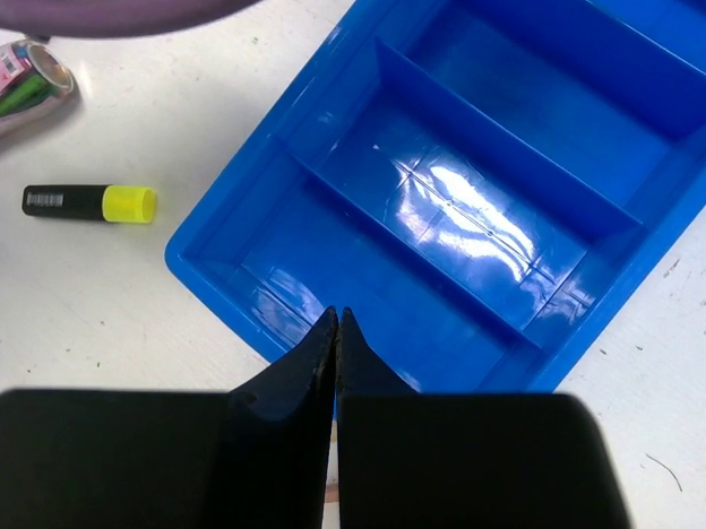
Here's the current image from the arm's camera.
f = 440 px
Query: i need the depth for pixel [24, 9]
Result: roughly 0.140 metres
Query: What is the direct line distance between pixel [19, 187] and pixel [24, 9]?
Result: roughly 0.270 metres
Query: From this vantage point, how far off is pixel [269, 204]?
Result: roughly 0.290 metres
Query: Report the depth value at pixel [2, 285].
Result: roughly 0.349 metres
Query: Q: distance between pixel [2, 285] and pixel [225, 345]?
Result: roughly 0.193 metres
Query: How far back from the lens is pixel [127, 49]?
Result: roughly 0.348 metres
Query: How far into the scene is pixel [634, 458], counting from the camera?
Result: roughly 0.273 metres
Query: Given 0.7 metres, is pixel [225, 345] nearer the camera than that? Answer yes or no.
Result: yes
